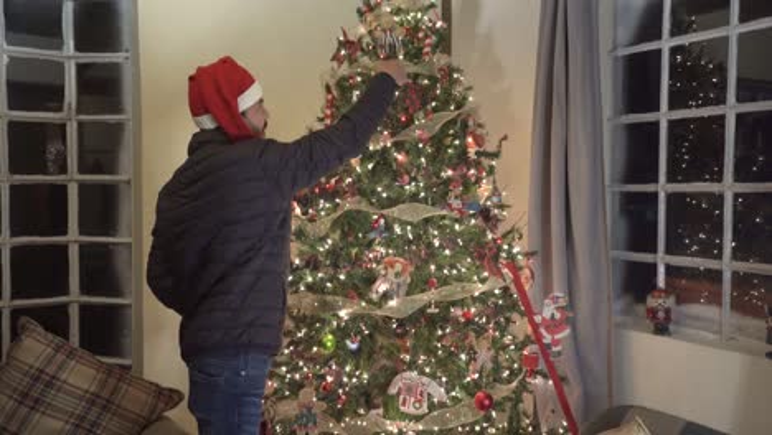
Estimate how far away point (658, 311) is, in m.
2.492
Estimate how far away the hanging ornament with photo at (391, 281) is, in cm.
221.3
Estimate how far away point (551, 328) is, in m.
2.285
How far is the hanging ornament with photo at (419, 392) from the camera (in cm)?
222.9
